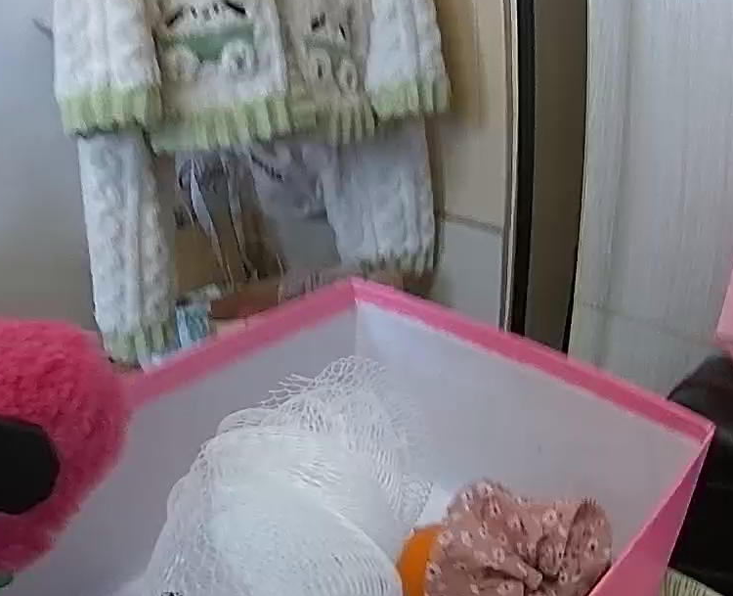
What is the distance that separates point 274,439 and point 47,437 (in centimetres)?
4.5

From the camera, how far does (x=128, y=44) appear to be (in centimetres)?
79.4

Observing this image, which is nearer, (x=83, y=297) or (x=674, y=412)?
(x=674, y=412)

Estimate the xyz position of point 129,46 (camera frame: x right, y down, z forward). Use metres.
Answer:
(-0.265, -0.307, 0.795)

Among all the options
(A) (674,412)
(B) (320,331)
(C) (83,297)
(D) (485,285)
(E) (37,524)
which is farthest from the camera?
(C) (83,297)

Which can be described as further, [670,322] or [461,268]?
[461,268]

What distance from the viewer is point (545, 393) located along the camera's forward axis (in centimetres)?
32.0

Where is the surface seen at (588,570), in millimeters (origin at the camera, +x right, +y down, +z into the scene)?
(91, 103, 264)

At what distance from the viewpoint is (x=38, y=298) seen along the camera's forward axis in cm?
145.0

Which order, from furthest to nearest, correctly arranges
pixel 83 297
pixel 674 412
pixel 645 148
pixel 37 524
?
pixel 83 297 > pixel 645 148 > pixel 674 412 > pixel 37 524

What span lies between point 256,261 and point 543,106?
2.453ft

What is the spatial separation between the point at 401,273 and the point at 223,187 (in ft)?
1.594

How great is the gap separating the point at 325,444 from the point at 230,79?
83.1cm

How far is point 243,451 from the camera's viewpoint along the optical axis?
12.7 cm

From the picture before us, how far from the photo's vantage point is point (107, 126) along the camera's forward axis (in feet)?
2.673

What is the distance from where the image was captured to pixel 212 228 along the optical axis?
1.507 m

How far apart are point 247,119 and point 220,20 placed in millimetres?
136

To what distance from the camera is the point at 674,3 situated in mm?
788

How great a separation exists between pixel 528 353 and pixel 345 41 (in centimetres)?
79.6

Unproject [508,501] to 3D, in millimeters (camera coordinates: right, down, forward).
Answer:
(56, 76, 268)

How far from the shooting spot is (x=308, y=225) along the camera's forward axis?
1466 millimetres

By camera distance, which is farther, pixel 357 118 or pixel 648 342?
pixel 357 118

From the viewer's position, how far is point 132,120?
81.8cm
